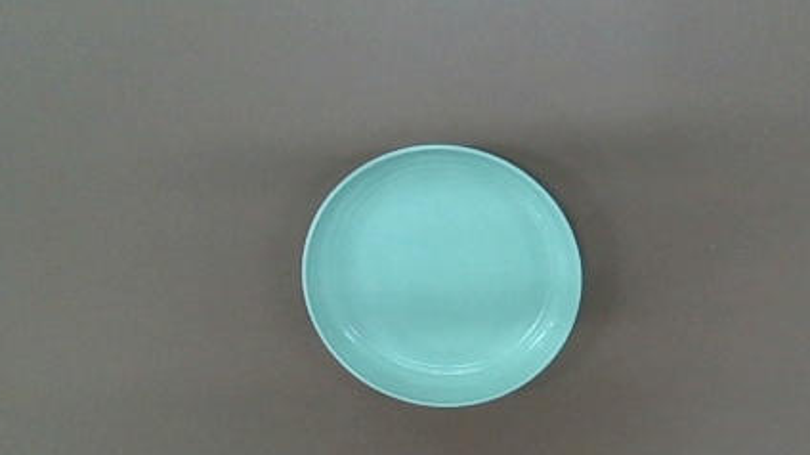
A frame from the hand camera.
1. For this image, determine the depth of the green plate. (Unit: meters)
0.542 m.
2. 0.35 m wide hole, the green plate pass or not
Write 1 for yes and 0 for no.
1
